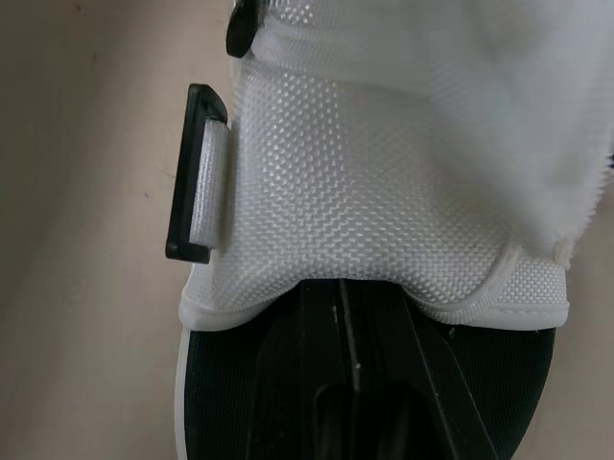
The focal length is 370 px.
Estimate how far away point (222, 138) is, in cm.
7.4
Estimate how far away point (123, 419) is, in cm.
10.4
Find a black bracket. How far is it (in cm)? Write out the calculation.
Pixel: (205, 107)
Opposite edges: (186, 261), (209, 87)
Size in the image = √((209 − 186)² + (261 − 87)²) = 176 px
Physical size ≈ 3.5 cm
Distance from the camera = focal length × physical size ÷ size in the image = 370 × 3.5 ÷ 176 = 7.4 cm
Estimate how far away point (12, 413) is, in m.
0.100
